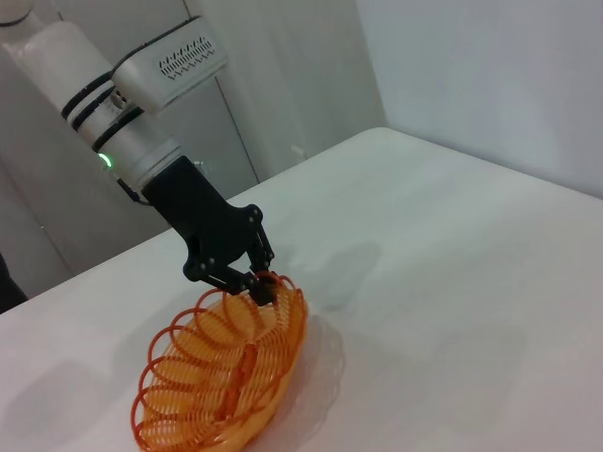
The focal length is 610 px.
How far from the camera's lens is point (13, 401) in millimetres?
610

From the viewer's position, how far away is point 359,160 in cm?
85.8

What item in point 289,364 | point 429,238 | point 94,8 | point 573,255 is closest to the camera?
point 289,364

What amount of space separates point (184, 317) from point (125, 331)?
0.071 meters

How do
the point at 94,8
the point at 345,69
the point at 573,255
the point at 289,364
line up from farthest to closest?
the point at 94,8
the point at 345,69
the point at 573,255
the point at 289,364

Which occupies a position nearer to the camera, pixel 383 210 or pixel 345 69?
pixel 383 210

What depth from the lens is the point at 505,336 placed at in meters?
0.489

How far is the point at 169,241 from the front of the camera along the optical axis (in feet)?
2.673

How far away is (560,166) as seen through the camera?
0.642 meters

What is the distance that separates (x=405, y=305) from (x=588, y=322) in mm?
152

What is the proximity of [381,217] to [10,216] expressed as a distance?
1549 millimetres

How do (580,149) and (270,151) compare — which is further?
(270,151)

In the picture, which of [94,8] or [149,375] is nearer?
[149,375]

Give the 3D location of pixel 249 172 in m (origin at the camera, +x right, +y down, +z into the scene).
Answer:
(-0.183, -0.189, 2.153)

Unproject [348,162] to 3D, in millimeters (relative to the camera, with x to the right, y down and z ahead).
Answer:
(66, -90, 861)

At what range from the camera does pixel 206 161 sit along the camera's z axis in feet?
6.842

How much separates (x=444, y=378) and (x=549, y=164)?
303 millimetres

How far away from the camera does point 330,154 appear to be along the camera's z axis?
0.906 m

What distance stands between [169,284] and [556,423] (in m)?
0.449

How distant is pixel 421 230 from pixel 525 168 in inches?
5.80

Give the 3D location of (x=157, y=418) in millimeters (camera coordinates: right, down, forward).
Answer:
(-112, 149, 482)

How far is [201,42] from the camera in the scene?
45.1cm

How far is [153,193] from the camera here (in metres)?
0.484
